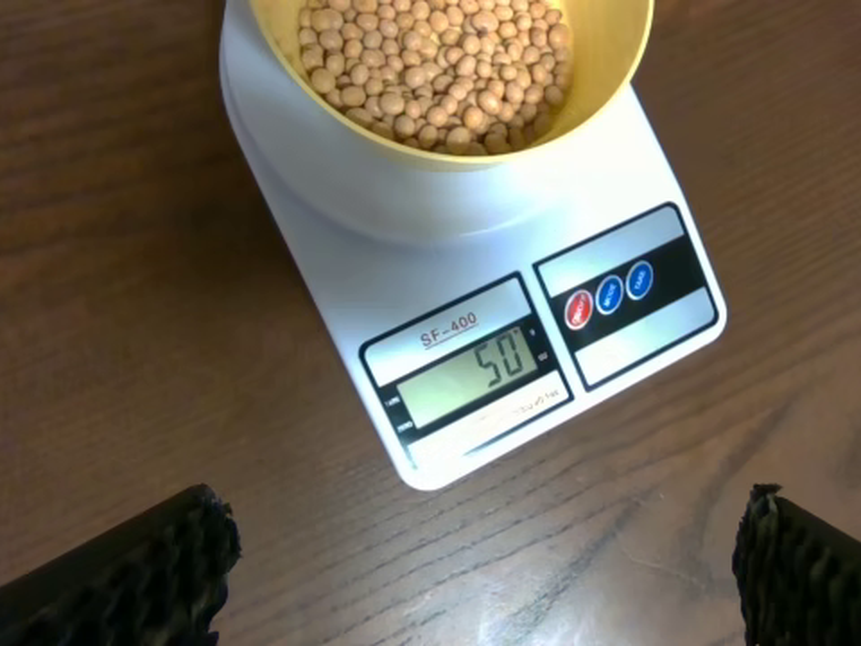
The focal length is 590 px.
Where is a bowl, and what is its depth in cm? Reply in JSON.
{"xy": [598, 81], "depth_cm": 19.3}
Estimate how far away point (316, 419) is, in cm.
22.8
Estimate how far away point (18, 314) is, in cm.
21.1
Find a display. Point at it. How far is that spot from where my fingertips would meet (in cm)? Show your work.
Where the fingertips would meet: pixel (488, 529), depth ≈ 9.5 cm
Display: pixel (474, 374), depth ≈ 22.3 cm
Forward = object depth − fingertip depth = 22.3 − 9.5 = 12.8 cm
Right of the fingertips ≈ -0.6 cm
Down from the fingertips ≈ -1.4 cm
Straight-line distance = √(forward² + right² + down²) = √(12.8² + (-0.6)² + (-1.4)²) = 12.9 cm
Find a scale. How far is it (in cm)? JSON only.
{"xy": [510, 279], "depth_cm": 22.5}
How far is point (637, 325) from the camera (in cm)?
23.9
